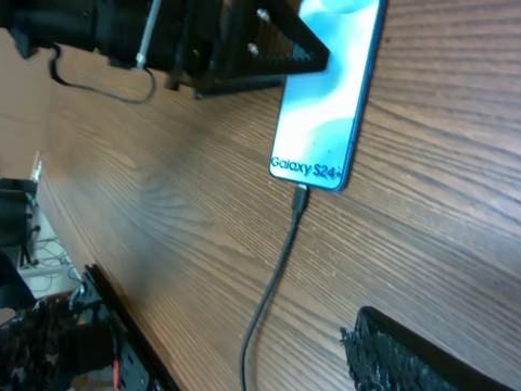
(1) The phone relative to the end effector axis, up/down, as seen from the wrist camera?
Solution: Up 1.0 in.
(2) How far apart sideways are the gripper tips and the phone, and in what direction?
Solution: Right 3.5 in.
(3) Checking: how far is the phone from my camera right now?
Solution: Roughly 11.0 in.
